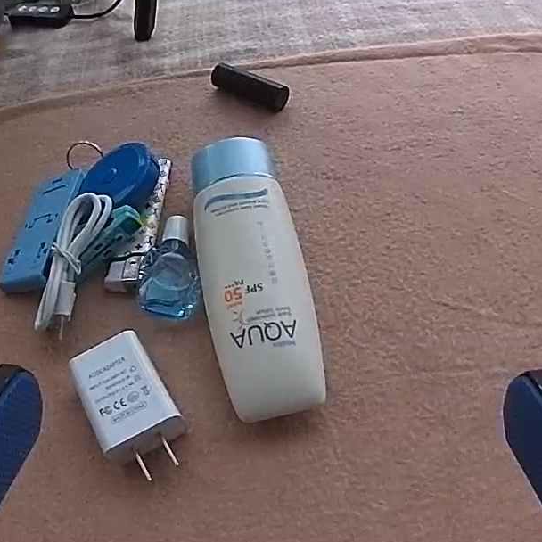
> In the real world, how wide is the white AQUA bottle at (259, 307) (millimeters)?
The physical width of the white AQUA bottle at (259, 307) comes out to 45mm.
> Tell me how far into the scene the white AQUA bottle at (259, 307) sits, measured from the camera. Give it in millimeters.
Along the camera's viewing axis, the white AQUA bottle at (259, 307) is 225mm out.
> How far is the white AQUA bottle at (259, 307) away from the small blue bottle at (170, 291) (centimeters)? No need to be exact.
The estimated distance from the small blue bottle at (170, 291) to the white AQUA bottle at (259, 307) is 5cm.
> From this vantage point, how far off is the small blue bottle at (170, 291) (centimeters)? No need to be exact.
From the viewpoint of this photo, the small blue bottle at (170, 291) is 24cm away.
